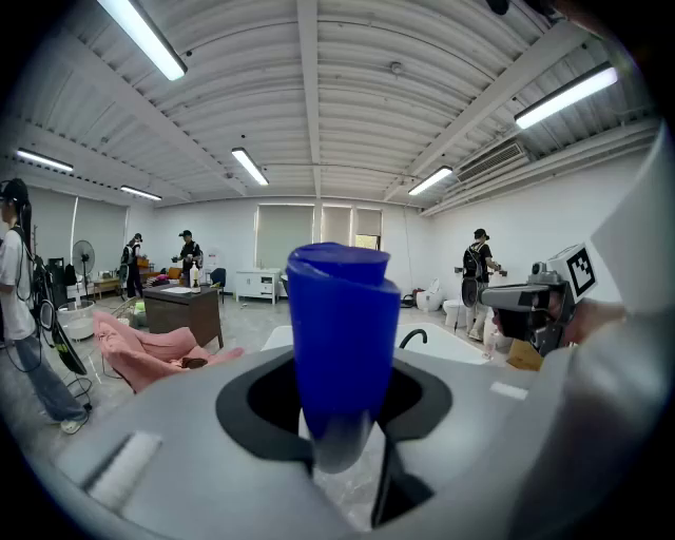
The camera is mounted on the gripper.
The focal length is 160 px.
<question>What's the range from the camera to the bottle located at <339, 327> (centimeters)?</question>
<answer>6.0</answer>
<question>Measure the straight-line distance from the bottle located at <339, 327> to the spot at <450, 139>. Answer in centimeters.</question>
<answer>265.0</answer>
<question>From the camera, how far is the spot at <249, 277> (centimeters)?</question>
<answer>352.7</answer>
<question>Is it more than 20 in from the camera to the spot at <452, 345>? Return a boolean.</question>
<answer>True</answer>
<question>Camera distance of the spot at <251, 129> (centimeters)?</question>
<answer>164.7</answer>
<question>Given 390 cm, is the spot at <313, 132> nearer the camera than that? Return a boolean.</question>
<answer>True</answer>
